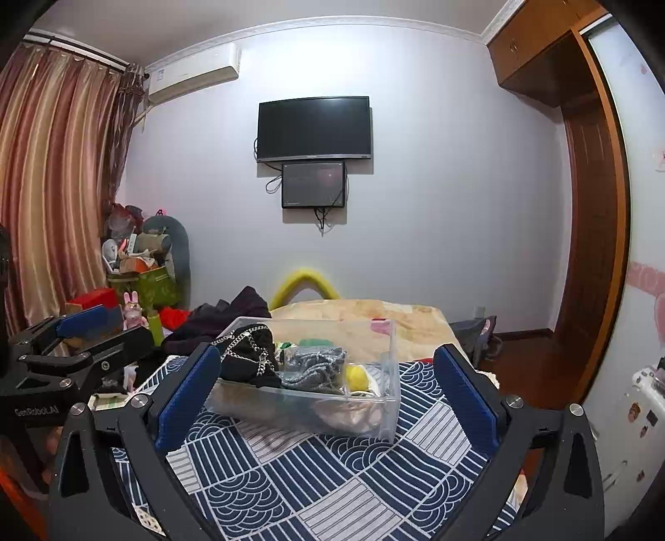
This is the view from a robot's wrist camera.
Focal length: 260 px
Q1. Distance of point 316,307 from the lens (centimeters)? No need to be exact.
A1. 92 centimeters.

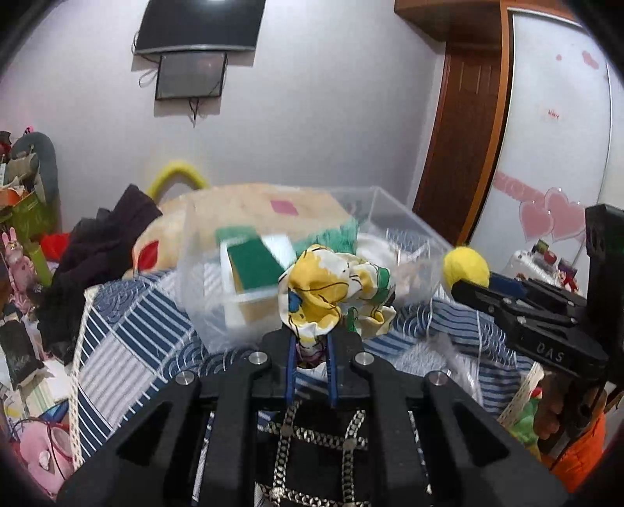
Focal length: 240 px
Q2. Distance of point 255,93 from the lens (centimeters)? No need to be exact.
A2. 119 centimeters.

